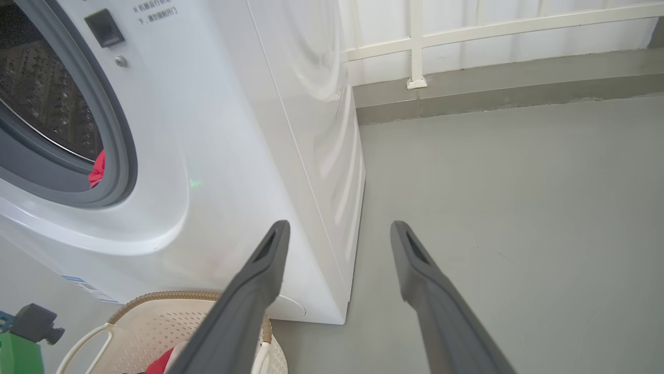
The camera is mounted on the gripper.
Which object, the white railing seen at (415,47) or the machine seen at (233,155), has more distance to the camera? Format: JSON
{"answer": "white railing"}
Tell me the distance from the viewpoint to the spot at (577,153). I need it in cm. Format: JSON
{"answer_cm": 56.9}
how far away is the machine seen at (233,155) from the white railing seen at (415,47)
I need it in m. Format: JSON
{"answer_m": 0.807}
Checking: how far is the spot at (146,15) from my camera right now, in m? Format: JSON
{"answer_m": 0.138}
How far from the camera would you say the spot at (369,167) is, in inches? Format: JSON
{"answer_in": 27.4}
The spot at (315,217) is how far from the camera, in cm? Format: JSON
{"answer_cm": 26.8}
